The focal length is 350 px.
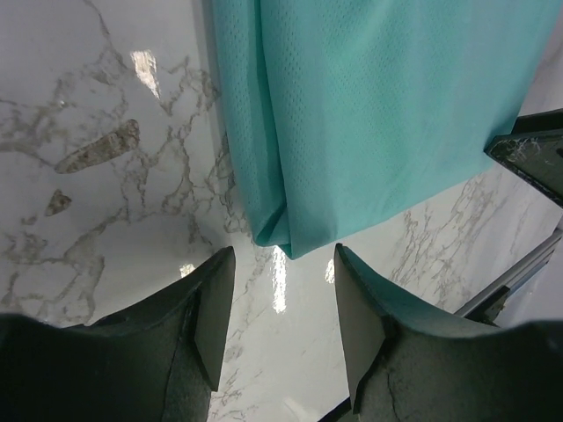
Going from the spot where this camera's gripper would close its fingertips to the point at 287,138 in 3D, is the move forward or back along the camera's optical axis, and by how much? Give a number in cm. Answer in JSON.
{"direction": "back", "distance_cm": 2.5}

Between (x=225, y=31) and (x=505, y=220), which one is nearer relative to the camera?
(x=225, y=31)

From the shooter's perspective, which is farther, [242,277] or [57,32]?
[242,277]

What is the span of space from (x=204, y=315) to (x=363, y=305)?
44 mm

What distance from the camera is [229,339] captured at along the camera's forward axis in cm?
18.4

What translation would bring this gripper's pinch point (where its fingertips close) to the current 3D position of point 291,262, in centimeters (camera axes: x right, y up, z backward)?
(0.5, -0.8, -3.7)

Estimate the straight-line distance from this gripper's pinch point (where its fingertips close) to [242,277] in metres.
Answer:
0.030

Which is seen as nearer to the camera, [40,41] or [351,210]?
[40,41]

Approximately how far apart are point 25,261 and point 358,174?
12.7cm

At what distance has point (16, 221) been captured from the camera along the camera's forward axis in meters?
0.099

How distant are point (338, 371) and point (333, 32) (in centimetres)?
26.8

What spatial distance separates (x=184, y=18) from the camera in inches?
3.99

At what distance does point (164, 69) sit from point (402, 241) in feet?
0.667

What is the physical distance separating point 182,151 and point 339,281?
77 mm

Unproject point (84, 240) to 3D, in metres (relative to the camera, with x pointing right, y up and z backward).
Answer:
(-0.067, -0.009, -0.114)

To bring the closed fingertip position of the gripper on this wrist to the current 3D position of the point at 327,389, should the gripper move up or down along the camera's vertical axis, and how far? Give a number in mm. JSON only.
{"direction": "down", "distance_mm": 137}

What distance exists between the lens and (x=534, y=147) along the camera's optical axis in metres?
0.203

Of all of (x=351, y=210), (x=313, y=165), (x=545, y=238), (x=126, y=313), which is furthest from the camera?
(x=545, y=238)

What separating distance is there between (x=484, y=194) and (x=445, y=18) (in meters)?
0.207

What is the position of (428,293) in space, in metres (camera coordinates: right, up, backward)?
(0.141, -0.080, -0.340)

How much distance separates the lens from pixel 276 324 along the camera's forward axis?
0.205 m

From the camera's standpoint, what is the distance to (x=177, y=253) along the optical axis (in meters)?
0.138

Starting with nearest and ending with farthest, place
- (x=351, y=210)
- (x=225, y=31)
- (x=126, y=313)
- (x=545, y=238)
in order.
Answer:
(x=126, y=313)
(x=225, y=31)
(x=351, y=210)
(x=545, y=238)

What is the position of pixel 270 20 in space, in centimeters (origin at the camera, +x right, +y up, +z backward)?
(-0.5, 5.8, -10.3)

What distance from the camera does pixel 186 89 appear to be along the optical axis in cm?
11.1

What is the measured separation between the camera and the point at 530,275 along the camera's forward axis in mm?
604

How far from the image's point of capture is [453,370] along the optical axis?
49 millimetres
